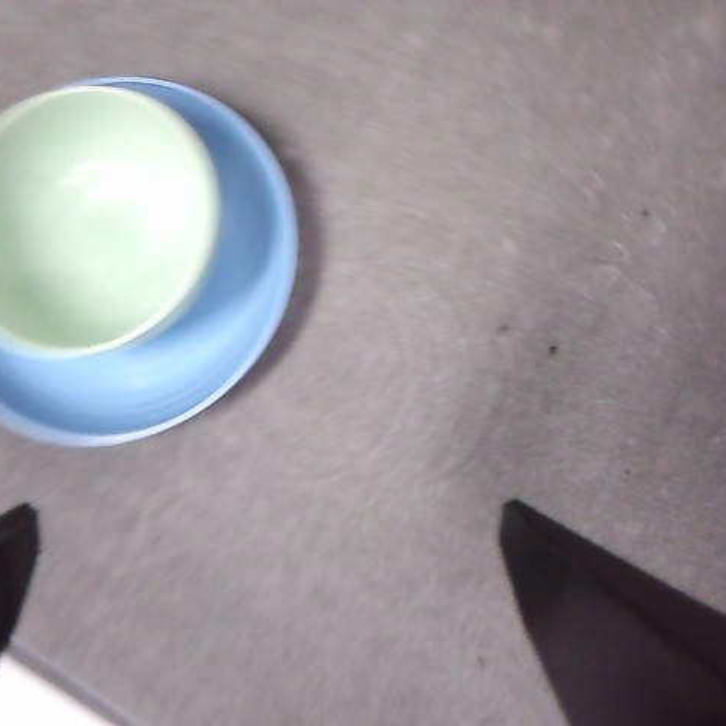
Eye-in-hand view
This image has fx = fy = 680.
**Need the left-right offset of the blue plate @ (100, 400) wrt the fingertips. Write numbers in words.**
Left: nine centimetres.

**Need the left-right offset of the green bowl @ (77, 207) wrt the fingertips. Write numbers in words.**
Left: ten centimetres.

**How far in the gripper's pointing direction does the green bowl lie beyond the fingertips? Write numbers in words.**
Twenty-seven centimetres.

